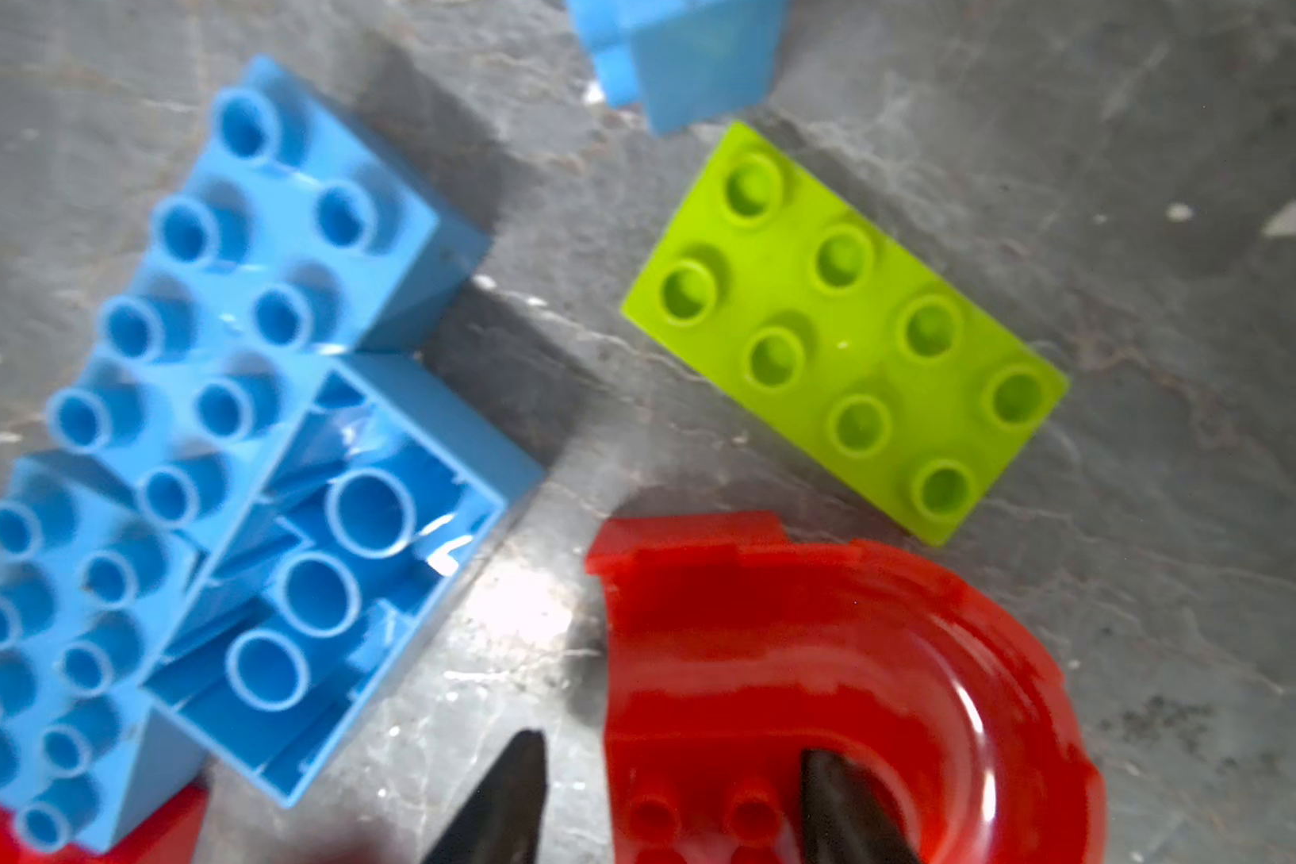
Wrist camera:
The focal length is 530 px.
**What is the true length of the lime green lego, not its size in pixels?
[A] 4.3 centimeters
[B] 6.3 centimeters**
[B] 6.3 centimeters

